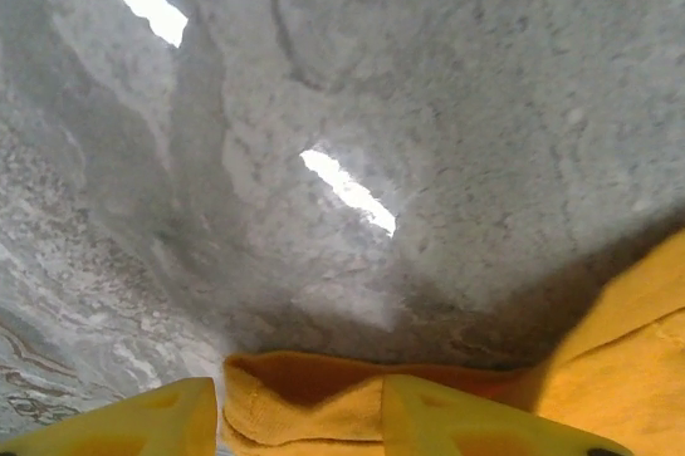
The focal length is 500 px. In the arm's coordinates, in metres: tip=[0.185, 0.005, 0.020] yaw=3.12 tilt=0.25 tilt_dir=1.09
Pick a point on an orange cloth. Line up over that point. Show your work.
Orange cloth: at (301, 430)
Where the gripper would land: (300, 362)
Offset right in the picture ≈ 0.000 m
Offset up in the picture ≈ -0.015 m
Picture right, in the arm's axes = (cos(yaw), sin(yaw)) = (cos(3.12), sin(3.12)) = (-1.000, 0.022)
Picture up, in the arm's axes = (-sin(yaw), cos(yaw)) = (-0.022, -1.000)
Move = offset right * picture right + offset up * picture up = 0.000 * (-1.000, 0.022) + (-0.015) * (-0.022, -1.000) = (0.000, 0.015) m
Goal = tip + move = (0.185, 0.005) + (0.000, 0.015) = (0.185, 0.020) m
Distance to move = sqrt(0.000^2 + 0.015^2) = 0.015 m
Lined up before the move (within 0.02 m)? 0.015 < 0.02, so yes
